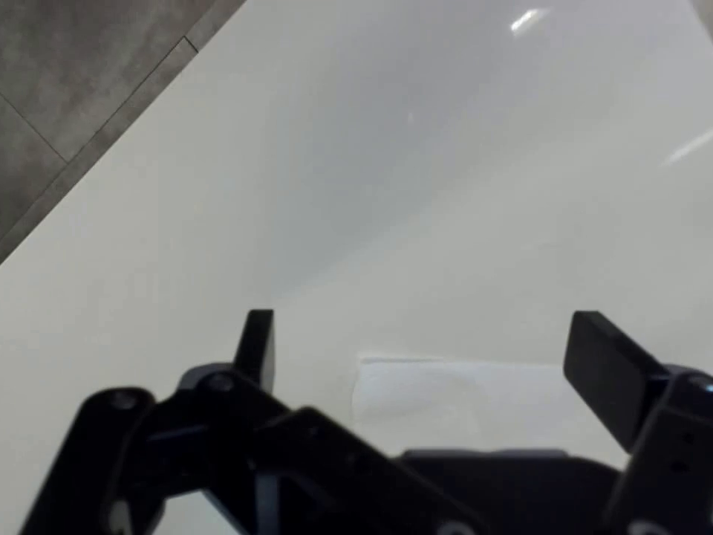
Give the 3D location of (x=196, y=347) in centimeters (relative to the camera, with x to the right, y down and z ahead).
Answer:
(-13.0, 6.5, 43.3)

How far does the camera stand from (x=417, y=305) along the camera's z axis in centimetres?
39.1

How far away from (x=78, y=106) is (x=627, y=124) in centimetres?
124.6

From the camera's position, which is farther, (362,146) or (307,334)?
(307,334)

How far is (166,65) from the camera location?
1161 millimetres

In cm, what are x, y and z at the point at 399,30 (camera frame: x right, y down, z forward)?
(2.4, -13.4, 31.1)

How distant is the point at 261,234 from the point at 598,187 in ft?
0.71

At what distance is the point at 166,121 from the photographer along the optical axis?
0.35 metres

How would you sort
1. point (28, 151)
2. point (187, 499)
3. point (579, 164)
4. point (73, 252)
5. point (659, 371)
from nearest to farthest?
1. point (659, 371)
2. point (579, 164)
3. point (73, 252)
4. point (187, 499)
5. point (28, 151)

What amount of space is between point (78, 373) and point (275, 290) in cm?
21.0

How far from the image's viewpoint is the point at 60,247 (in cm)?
40.7

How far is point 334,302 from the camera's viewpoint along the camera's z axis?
1.303 feet

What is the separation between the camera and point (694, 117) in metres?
0.32

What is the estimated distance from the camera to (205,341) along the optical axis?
429 mm

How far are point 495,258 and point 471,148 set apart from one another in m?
0.08

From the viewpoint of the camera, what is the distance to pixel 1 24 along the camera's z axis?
117.4 centimetres

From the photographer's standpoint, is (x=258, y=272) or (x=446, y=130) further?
(x=258, y=272)

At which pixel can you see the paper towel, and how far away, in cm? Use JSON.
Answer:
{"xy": [469, 402], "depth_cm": 42.3}
